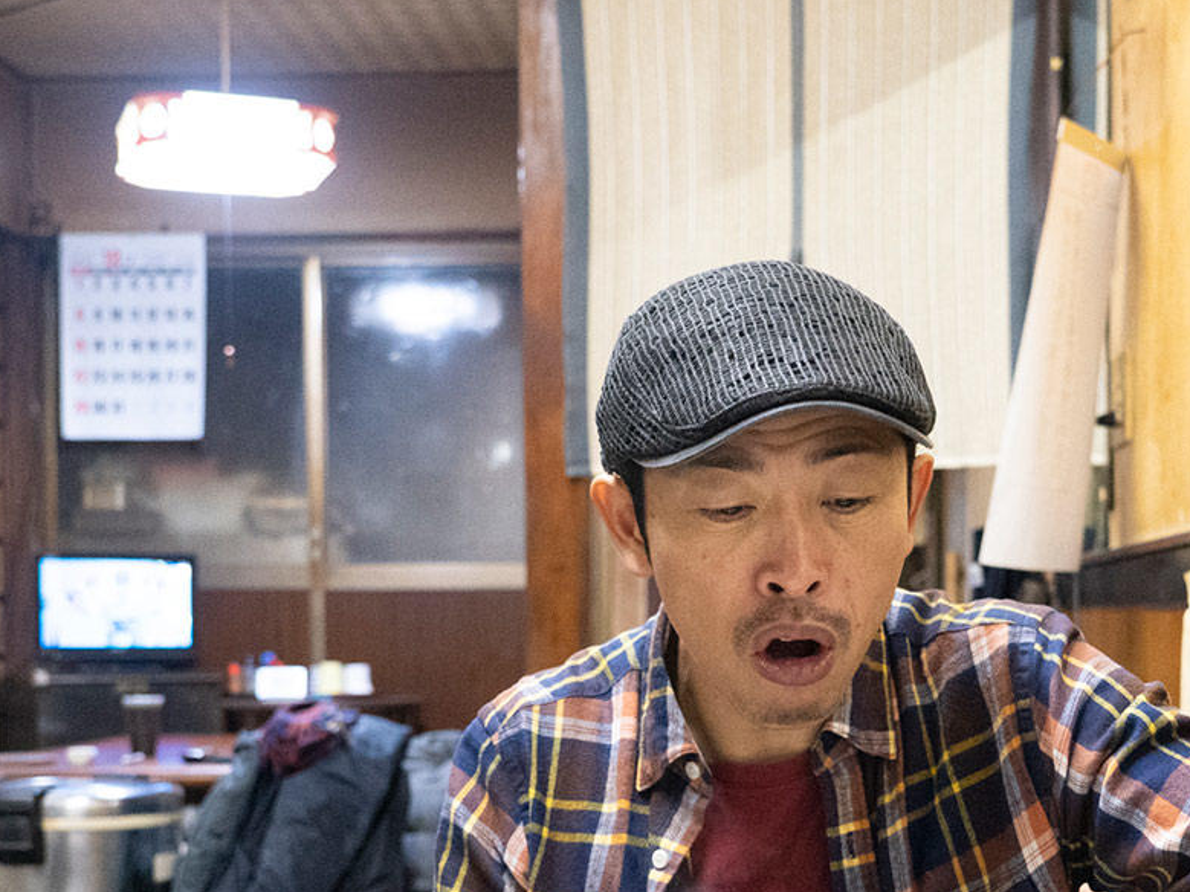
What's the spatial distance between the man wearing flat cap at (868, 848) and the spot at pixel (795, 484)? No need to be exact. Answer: 1 foot
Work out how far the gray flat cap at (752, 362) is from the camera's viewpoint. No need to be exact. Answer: 4 feet
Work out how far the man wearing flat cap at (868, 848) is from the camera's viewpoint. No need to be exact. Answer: 5 feet
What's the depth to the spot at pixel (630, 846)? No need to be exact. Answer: 5 feet
